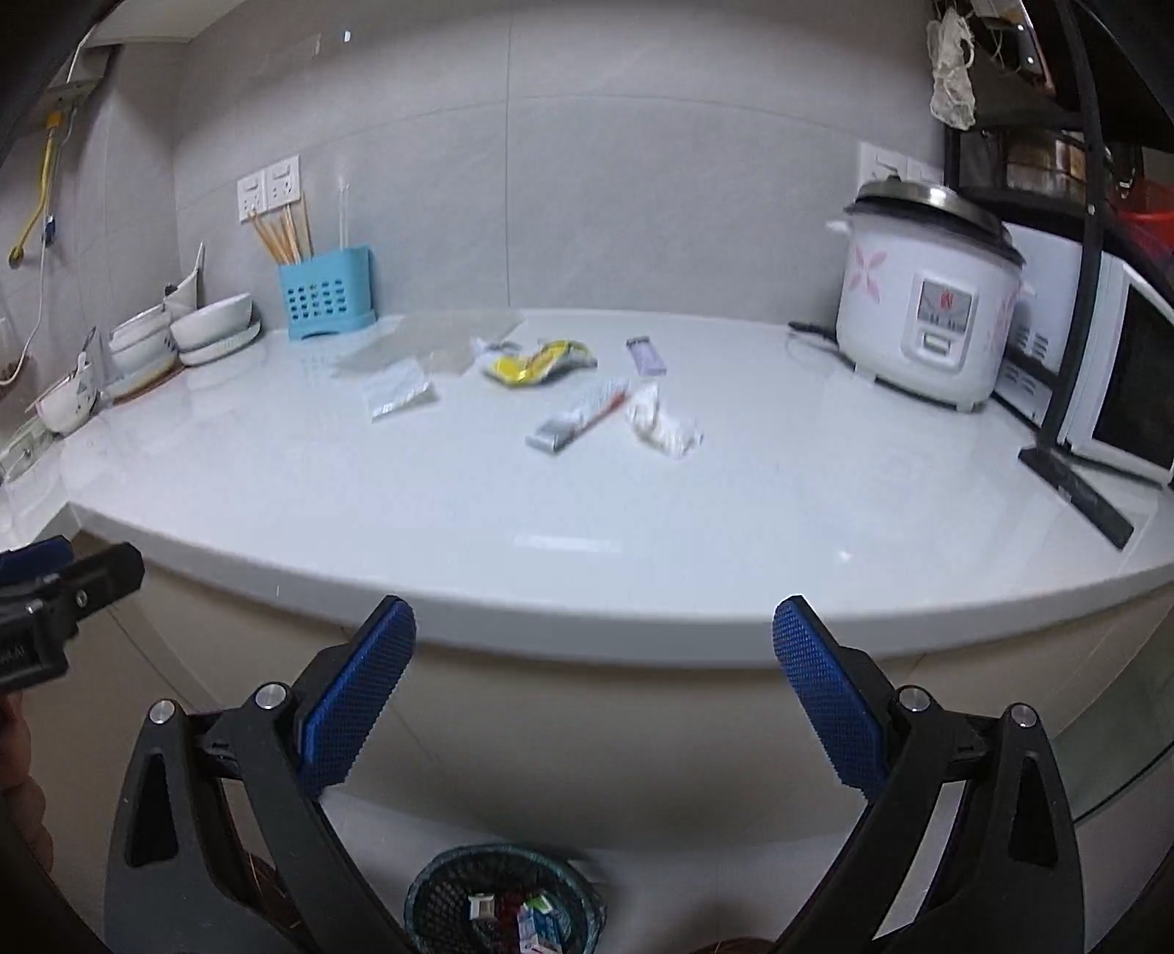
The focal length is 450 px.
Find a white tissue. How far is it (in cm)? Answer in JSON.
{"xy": [670, 435], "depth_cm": 29.8}
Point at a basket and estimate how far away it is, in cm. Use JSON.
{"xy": [323, 289], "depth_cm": 56.1}
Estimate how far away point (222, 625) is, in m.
0.290
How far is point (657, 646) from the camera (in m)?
0.197
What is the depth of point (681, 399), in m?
0.375
